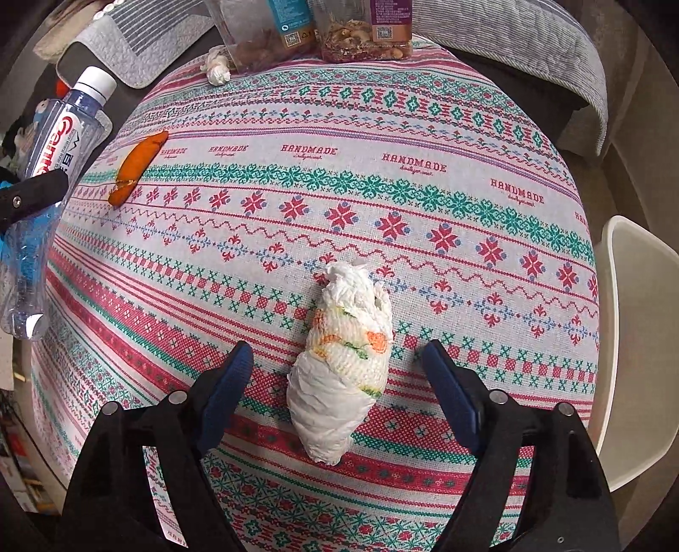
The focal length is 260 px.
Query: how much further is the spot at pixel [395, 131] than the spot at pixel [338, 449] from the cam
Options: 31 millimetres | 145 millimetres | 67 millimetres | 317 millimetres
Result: 67 millimetres
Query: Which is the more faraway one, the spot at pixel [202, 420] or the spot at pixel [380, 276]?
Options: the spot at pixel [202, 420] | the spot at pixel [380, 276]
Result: the spot at pixel [380, 276]
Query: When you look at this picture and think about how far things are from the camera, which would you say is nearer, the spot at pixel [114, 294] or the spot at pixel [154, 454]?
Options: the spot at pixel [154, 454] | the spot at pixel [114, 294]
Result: the spot at pixel [154, 454]
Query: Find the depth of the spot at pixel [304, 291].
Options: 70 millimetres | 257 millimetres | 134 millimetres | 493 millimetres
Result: 134 millimetres
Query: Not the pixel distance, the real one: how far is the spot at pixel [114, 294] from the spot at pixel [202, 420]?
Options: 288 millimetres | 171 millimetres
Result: 171 millimetres
